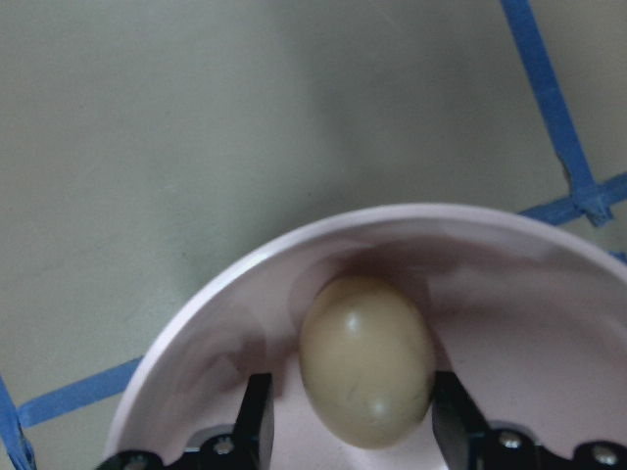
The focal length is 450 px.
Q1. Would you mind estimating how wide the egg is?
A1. 4 cm

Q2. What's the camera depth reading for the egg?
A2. 14 cm

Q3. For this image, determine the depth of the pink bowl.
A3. 16 cm

